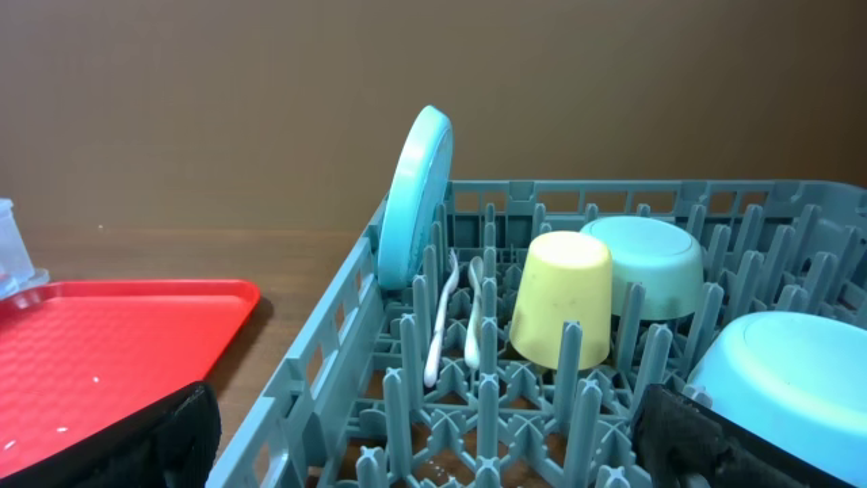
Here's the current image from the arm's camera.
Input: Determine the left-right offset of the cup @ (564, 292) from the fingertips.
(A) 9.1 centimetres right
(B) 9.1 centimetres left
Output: (A)
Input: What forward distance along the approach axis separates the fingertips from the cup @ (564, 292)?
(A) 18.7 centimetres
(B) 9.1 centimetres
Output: (A)
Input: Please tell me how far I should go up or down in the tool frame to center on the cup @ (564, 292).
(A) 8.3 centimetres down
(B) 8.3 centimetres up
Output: (A)
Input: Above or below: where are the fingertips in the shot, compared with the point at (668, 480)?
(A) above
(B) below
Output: (A)
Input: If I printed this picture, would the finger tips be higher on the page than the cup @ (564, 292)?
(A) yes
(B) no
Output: (B)
